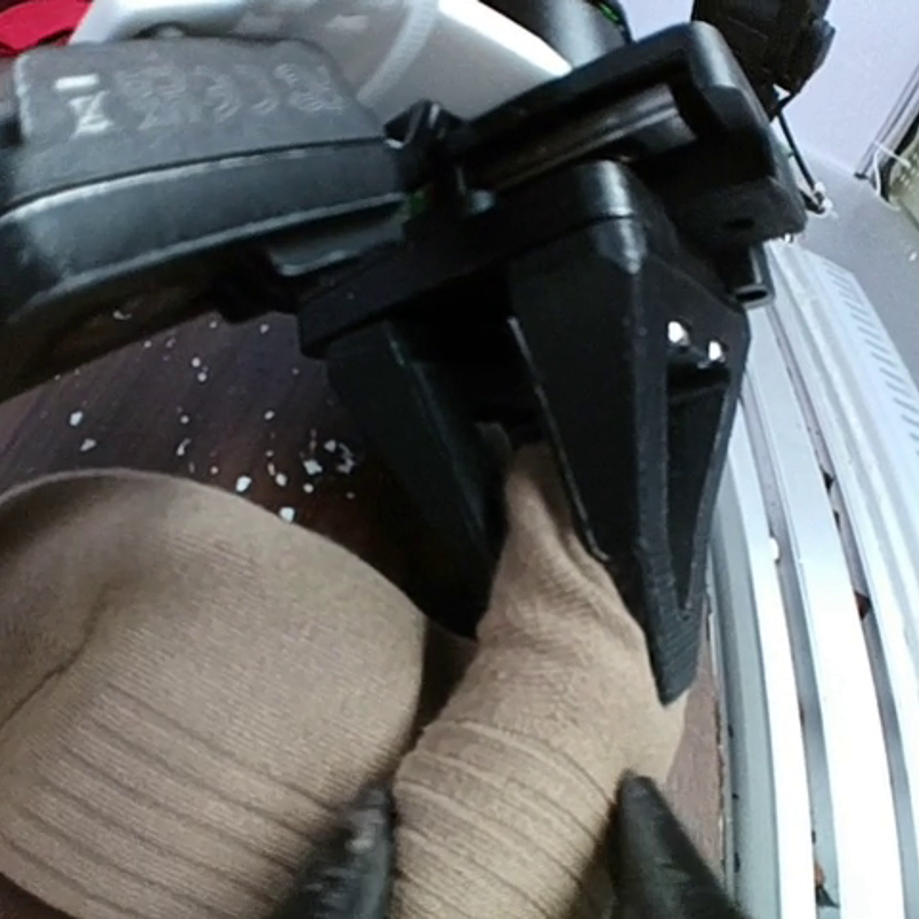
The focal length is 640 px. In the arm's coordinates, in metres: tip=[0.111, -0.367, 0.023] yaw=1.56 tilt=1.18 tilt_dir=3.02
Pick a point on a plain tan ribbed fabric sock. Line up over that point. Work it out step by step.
Plain tan ribbed fabric sock: pixel (506, 789)
Where the gripper would land: (506, 807)
Error right in the image ≈ -0.003 m
Error up in the image ≈ -0.001 m
Image right, in the arm's axes = (cos(yaw), sin(yaw)) = (cos(1.56), sin(1.56)) = (0.011, 1.000)
Image up, in the arm's axes = (-sin(yaw), cos(yaw)) = (-1.000, 0.011)
Move = error right × image right + error up × image up = -0.003 × (0.011, 1.000) + (-0.001) × (-1.000, 0.011) = (0.001, -0.003) m
Target = tip + move = (0.111, -0.367) + (0.001, -0.003) = (0.112, -0.370) m
Length of the move = √(0.001² + (-0.003)²) = 0.003 m
Lined up to begin with (within 0.02 m)? 0.003 < 0.02, so yes
